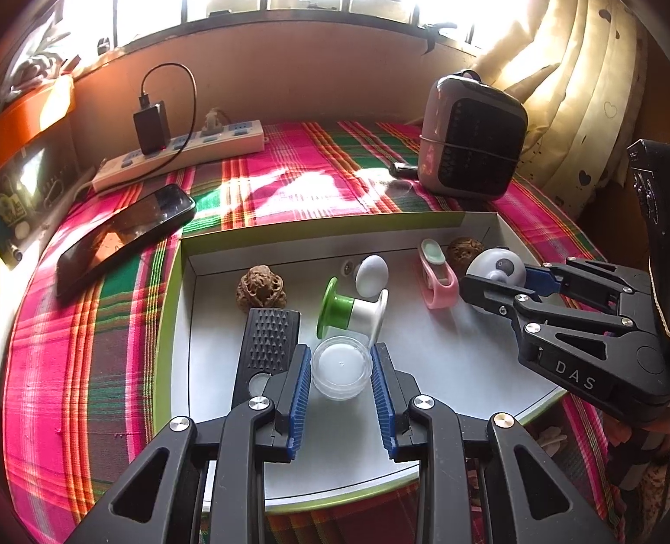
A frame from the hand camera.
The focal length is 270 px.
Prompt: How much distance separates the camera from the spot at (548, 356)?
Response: 3 inches from the camera.

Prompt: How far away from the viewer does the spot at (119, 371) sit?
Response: It's about 5 inches away.

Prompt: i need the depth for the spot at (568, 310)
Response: Somewhere near 4 inches.

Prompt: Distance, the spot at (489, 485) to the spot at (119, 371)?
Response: approx 8 inches

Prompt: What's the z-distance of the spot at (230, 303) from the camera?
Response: Close to 6 inches.

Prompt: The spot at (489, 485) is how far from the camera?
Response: Looks like 2 inches.

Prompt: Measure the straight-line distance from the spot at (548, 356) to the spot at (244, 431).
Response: Just about 4 inches.

